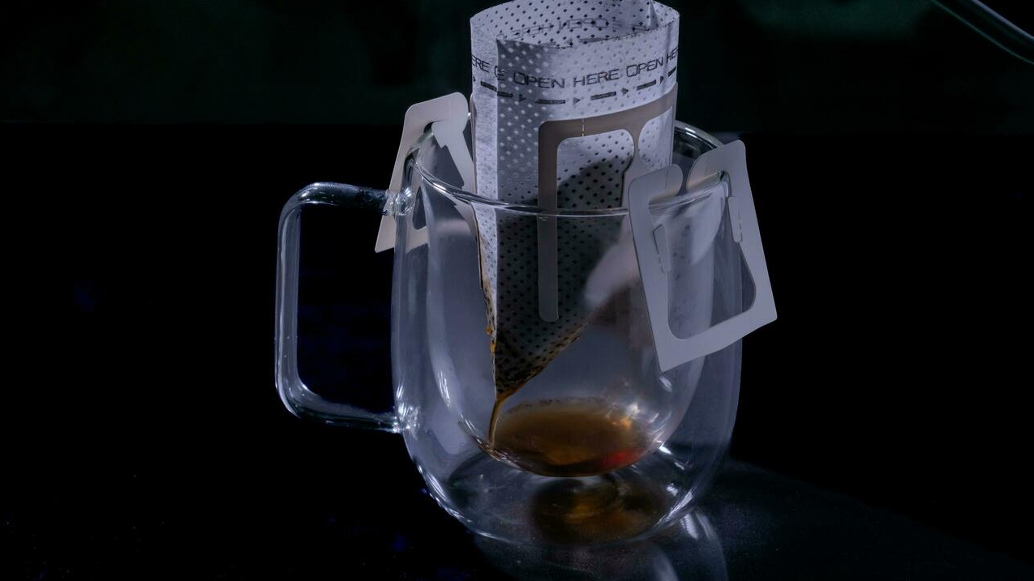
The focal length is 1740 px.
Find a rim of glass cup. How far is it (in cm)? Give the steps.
Location: (541, 211)
Edges: (426, 185), (722, 182)
Apparent span = √((722 − 426)² + (185 − 182)²) = 296 px
Physical span ≈ 7.5 cm
Depth = focal length × physical span ÷ apparent span = 1740 × 7.5 ÷ 296 = 44.1 cm
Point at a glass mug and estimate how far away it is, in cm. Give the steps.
Location: (589, 390)
Edges: (278, 307), (736, 386)
Apparent span = √((736 − 278)² + (386 − 307)²) = 465 px
Physical span ≈ 12.5 cm
Depth = focal length × physical span ÷ apparent span = 1740 × 12.5 ÷ 465 = 46.8 cm
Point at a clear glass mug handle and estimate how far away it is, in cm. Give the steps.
Location: (289, 305)
Edges: (313, 416), (318, 184)
Apparent span = √((318 − 313)² + (416 − 184)²) = 232 px
Physical span ≈ 6.3 cm
Depth = focal length × physical span ÷ apparent span = 1740 × 6.3 ÷ 232 = 47.2 cm
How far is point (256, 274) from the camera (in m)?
0.592
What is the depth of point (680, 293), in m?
0.451
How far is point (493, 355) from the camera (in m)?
0.461
